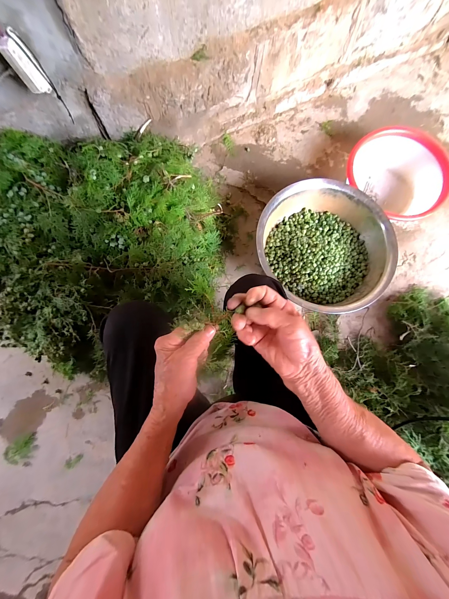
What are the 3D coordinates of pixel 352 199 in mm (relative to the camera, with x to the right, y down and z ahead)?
(446, -349, 764)

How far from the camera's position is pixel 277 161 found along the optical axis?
36.45 inches

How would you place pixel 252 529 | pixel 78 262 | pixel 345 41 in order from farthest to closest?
1. pixel 345 41
2. pixel 78 262
3. pixel 252 529

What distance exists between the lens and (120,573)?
19.0cm

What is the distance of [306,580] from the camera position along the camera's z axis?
0.17 m

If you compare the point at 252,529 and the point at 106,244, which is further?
the point at 106,244

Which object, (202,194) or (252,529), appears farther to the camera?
(202,194)

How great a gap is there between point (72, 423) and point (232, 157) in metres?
1.16

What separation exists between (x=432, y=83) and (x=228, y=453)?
5.460ft

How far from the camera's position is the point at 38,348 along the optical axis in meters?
0.63

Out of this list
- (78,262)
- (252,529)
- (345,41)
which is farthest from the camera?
(345,41)

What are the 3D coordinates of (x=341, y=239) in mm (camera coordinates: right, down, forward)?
(431, -222, 807)

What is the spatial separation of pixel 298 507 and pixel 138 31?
3.398 ft

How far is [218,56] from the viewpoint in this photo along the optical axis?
2.286 feet

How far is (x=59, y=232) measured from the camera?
0.65m

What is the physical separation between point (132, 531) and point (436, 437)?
2.635 feet

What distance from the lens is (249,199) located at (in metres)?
0.86

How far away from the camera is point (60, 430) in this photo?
2.341 ft

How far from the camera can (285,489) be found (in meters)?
0.21

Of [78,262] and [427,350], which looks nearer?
[78,262]

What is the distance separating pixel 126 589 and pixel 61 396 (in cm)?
72.7

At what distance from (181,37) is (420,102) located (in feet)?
3.48

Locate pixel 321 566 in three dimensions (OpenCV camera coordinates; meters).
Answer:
(0.074, 0.204, 0.167)
